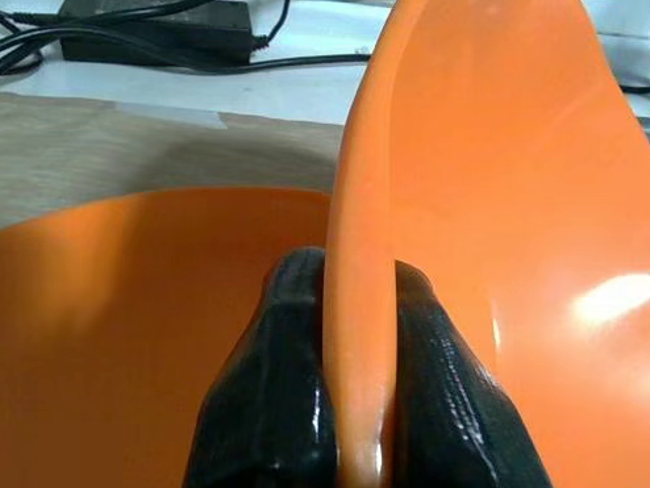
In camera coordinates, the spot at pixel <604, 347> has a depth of 7.7in.
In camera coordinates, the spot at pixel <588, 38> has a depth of 6.2in.
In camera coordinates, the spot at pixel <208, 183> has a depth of 11.3in.
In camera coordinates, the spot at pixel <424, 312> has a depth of 2.8in.
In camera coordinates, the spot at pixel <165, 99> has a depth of 13.6in.
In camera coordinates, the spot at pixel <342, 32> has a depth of 16.6in.
